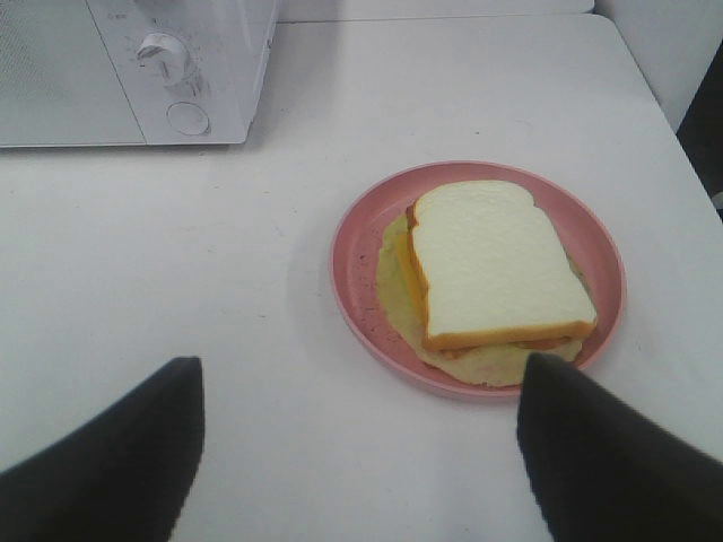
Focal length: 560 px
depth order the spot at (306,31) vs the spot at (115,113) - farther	spot at (306,31)
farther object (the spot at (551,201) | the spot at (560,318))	spot at (551,201)
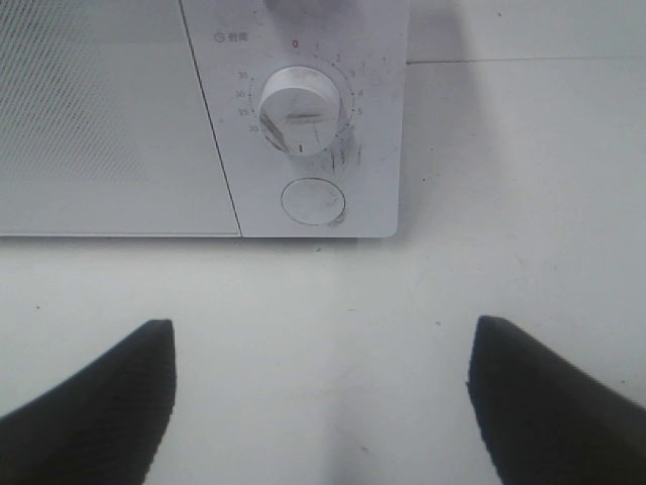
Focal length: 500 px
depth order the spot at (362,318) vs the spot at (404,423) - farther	spot at (362,318)
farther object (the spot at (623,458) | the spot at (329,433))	spot at (329,433)
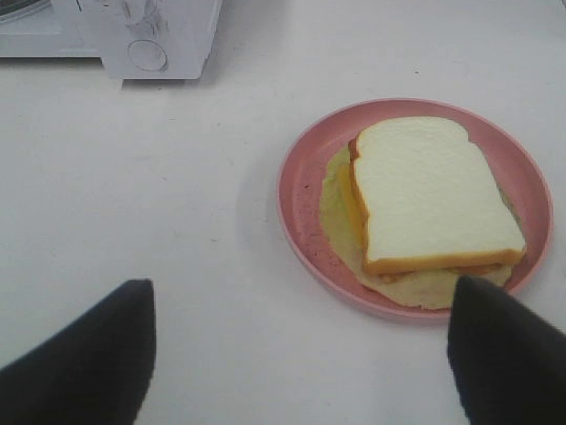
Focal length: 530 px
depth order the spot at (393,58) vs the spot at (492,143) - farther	spot at (393,58)
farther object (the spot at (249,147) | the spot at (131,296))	spot at (249,147)
